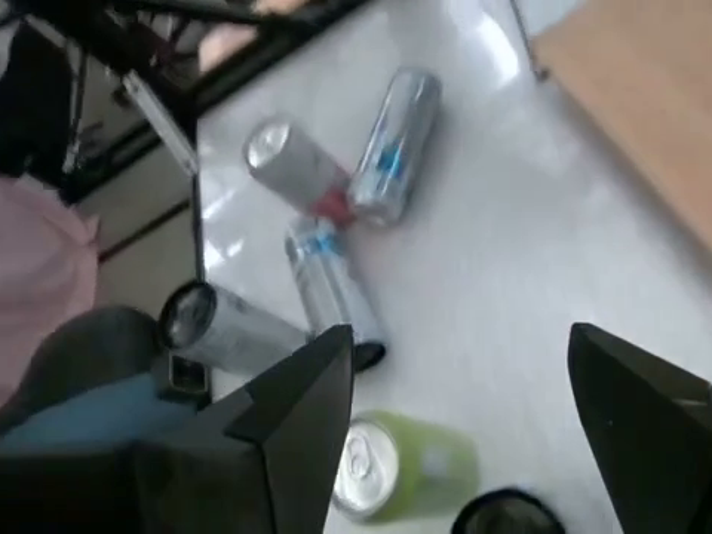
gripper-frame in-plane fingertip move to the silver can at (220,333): Left: 15.6 cm; down: 11.0 cm.
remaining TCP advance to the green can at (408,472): 12.3 cm.
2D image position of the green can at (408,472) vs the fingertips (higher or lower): Lower.
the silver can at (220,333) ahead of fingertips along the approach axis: 21.1 cm.
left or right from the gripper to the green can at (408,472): Left.
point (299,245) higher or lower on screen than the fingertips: Higher.
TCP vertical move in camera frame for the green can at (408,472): Down.
